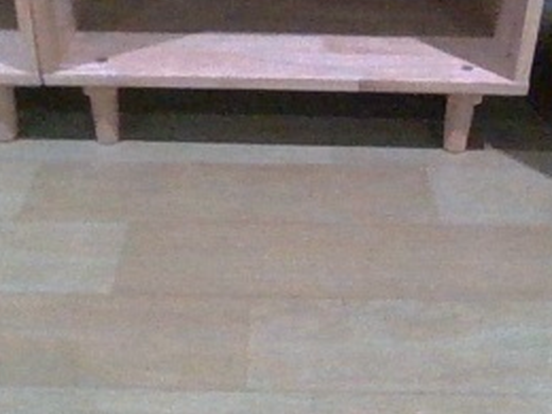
Is the pale wood floor at (294, 323) set back farther from the camera than the spot at pixel (109, 117)? No.
Quick one: depth of the shelf at (272, 56) in inches? Just the number. 42.8
Between the spot at pixel (11, 319) and the spot at pixel (277, 183), what's closest to the camera? spot at pixel (11, 319)
Note to self: check how much farther the spot at pixel (81, 215) is from the camera than the spot at pixel (132, 338). (in inches) Just the number. 6.1
Please give distance of the shelf at (272, 56) from the pale wood floor at (294, 323). (in inches) Just the number. 15.2
What's nearer the camera in this picture, the spot at pixel (455, 383) or the spot at pixel (128, 160)? spot at pixel (455, 383)
Roughly how far is the spot at pixel (109, 117) from the spot at pixel (455, 383) in the actual scene in inches? Just the number. 21.6
